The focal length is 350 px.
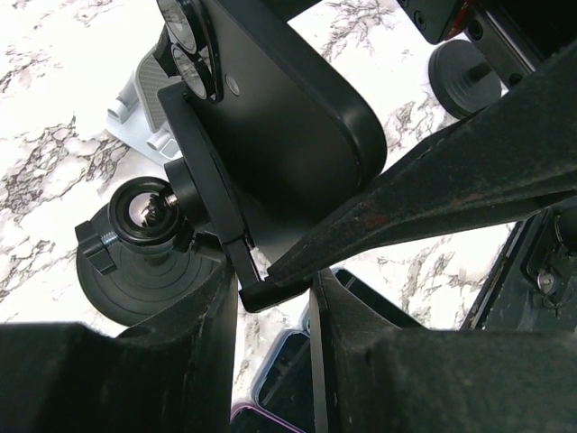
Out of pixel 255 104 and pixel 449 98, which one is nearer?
pixel 255 104

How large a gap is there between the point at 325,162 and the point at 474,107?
455mm

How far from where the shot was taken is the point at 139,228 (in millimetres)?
145

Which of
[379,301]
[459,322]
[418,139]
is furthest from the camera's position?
[418,139]

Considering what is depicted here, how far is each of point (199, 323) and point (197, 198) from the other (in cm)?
6.6

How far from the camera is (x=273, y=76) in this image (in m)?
0.068

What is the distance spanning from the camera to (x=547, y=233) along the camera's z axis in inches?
18.16

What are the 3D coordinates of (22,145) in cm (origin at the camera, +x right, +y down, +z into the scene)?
(-20.9, -5.8, 27.2)

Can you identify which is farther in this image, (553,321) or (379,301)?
(553,321)

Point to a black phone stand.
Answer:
[144,261]

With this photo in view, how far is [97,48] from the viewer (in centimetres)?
30.6

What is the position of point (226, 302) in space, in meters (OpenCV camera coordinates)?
(-0.018, 0.023, 0.097)

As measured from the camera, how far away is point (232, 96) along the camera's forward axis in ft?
0.295

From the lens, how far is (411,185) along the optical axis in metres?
0.064

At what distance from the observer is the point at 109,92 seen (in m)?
0.303

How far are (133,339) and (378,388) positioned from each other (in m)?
0.048

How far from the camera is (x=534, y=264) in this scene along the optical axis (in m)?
0.443
